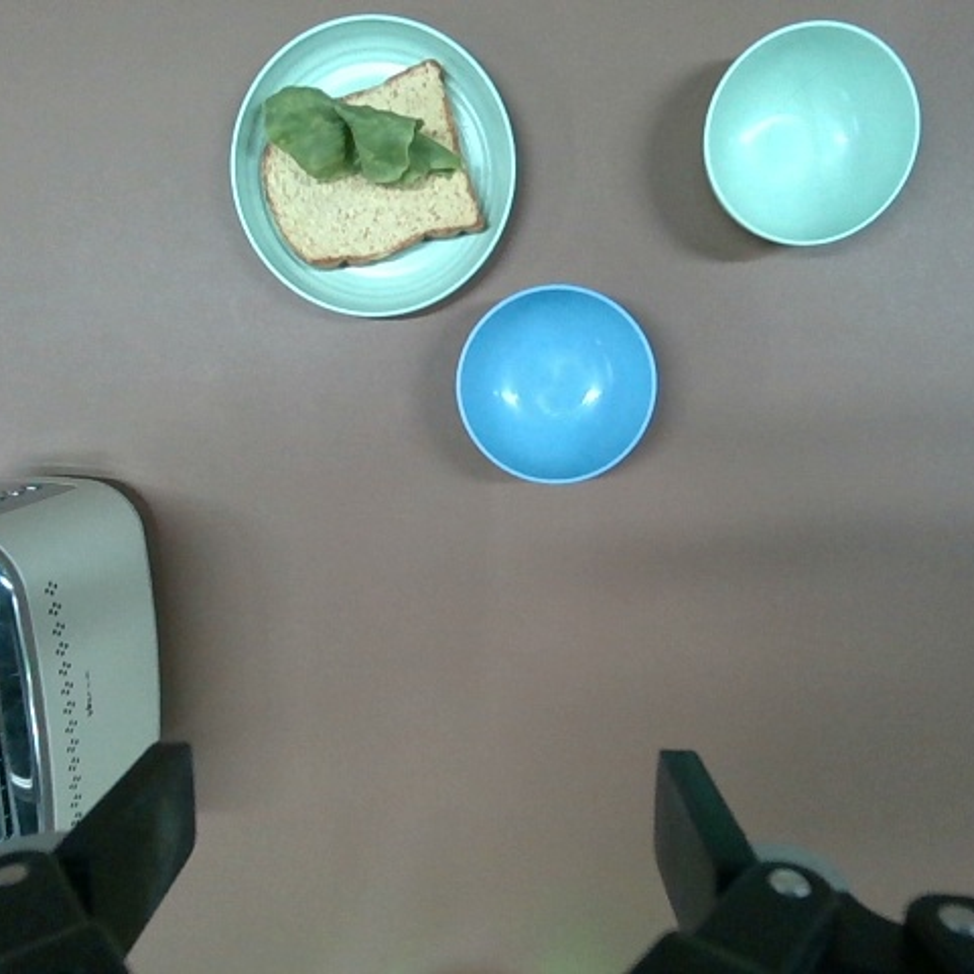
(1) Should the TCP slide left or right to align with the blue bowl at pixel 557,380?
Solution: right
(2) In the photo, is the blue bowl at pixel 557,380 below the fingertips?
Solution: no
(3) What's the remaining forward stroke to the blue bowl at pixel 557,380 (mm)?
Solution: 423
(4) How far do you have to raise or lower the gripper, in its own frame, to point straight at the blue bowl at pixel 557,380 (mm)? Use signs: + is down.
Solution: -110
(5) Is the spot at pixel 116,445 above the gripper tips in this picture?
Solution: yes
